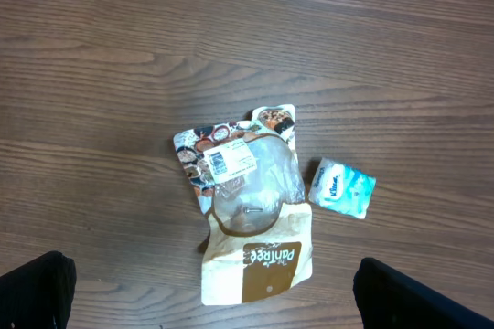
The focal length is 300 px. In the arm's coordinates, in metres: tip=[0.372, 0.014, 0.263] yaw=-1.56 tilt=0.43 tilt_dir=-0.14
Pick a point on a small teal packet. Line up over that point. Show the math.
Small teal packet: at (342, 187)
Where the gripper would land: (197, 188)
Offset right in the picture ≈ 0.161 m
Offset up in the picture ≈ 0.003 m
Picture right, in the arm's axes = (cos(yaw), sin(yaw)) = (cos(-1.56), sin(-1.56)) = (0.011, -1.000)
Picture up, in the arm's axes = (-sin(yaw), cos(yaw)) = (1.000, 0.011)
Move = offset right * picture right + offset up * picture up = 0.161 * (0.011, -1.000) + 0.003 * (1.000, 0.011) = (0.005, -0.161) m
Target = tip + move = (0.372, 0.014) + (0.005, -0.161) = (0.377, -0.147) m
Length of the move = sqrt(0.005^2 + (-0.161)^2) = 0.161 m
Lined up already (within 0.02 m)? 0.161 >= 0.02, so no
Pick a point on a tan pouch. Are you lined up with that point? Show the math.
Tan pouch: at (261, 260)
Where the gripper would land: (197, 188)
Offset right in the picture ≈ 0.070 m
Offset up in the picture ≈ -0.078 m
Picture right, in the arm's axes = (cos(yaw), sin(yaw)) = (cos(-1.56), sin(-1.56)) = (0.011, -1.000)
Picture up, in the arm's axes = (-sin(yaw), cos(yaw)) = (1.000, 0.011)
Move = offset right * picture right + offset up * picture up = 0.070 * (0.011, -1.000) + (-0.078) * (1.000, 0.011) = (-0.077, -0.071) m
Target = tip + move = (0.372, 0.014) + (-0.077, -0.071) = (0.295, -0.057) m
Length of the move = sqrt((-0.077)^2 + (-0.071)^2) = 0.105 m
Lined up (within 0.02 m)? 0.105 >= 0.02, so no
